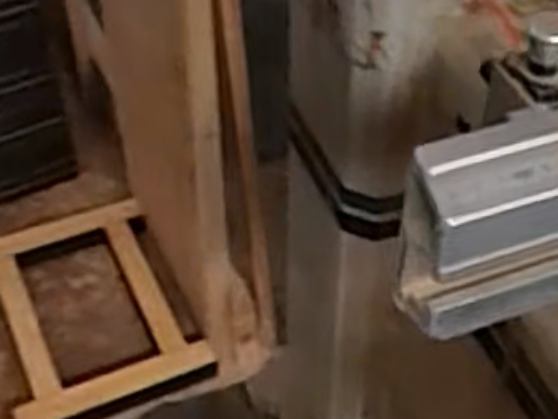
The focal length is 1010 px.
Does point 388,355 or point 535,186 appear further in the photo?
point 388,355

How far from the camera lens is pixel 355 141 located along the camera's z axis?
4.183 feet

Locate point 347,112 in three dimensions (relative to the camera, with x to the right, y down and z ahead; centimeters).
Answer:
(8.5, -12.1, 125.4)

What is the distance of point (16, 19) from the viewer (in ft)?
3.52

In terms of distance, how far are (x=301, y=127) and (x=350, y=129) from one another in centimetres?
11.3

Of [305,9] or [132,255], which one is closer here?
[132,255]

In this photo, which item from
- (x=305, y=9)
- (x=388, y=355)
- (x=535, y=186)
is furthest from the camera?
(x=388, y=355)

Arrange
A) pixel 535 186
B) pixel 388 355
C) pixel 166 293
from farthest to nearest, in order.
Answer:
1. pixel 388 355
2. pixel 166 293
3. pixel 535 186

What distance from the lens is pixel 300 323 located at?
1.98 metres

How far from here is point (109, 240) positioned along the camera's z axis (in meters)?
1.15

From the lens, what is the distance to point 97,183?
127.3 centimetres

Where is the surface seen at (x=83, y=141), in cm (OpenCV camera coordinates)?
(-23.4, -8.3, 124.1)

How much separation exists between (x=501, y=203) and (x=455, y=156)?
24mm

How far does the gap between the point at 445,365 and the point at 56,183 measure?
0.65m

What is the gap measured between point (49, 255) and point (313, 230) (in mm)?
445

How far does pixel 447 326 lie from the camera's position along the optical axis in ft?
1.34

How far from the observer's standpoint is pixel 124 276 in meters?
1.12

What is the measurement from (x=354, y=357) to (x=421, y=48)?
2.179 feet

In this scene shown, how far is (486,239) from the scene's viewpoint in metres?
0.38

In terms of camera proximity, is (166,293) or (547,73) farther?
(166,293)

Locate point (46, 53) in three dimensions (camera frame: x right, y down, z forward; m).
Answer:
(-0.255, -0.173, 1.131)

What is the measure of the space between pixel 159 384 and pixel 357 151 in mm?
438

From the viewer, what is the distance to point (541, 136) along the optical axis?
0.38 meters
